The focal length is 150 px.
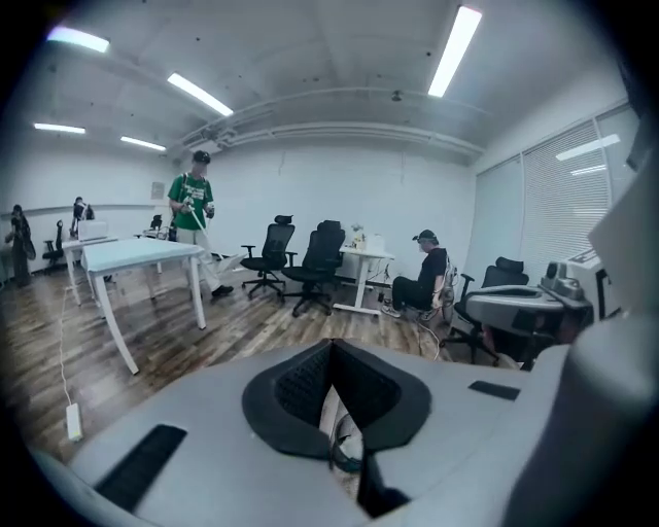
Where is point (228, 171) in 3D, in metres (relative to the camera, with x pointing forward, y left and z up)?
(3.174, 2.572, 2.325)

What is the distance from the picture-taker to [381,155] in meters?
2.457

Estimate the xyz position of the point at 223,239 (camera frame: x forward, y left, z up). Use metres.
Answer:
(3.480, 2.691, 0.609)

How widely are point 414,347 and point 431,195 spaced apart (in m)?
2.502

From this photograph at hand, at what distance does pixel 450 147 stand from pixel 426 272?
2195 mm

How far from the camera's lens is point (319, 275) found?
5.630ft

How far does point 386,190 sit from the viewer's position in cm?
254.2

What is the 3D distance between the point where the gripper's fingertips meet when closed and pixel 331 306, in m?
1.905

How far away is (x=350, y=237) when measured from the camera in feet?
9.270

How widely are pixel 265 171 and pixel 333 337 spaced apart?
349.1cm

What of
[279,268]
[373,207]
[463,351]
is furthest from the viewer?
[373,207]

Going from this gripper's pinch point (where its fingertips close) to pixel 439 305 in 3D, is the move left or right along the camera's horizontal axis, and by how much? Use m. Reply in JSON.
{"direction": "right", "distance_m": 1.199}

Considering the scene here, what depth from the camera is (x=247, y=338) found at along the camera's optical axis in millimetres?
1160

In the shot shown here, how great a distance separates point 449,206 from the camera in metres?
2.292

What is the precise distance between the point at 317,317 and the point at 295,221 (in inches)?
81.25

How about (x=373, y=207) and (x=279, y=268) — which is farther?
(x=373, y=207)

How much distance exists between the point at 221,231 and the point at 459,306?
4.746 meters

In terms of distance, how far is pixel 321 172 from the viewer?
2750 mm

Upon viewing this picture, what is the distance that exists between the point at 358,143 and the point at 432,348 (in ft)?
11.133

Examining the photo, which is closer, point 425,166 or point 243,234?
point 425,166

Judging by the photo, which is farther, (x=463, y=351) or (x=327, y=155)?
(x=327, y=155)

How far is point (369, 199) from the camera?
263.9 centimetres

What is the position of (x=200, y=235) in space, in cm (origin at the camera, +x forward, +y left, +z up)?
(156.1, 158.4, 34.3)

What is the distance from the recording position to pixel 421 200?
2413 millimetres

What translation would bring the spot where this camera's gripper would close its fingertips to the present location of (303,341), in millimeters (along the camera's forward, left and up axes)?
(1143, 240, -624)

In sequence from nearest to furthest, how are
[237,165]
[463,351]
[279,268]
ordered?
[463,351]
[279,268]
[237,165]

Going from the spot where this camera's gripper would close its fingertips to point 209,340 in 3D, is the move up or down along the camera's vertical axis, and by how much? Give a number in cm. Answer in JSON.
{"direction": "down", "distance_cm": 58.4}
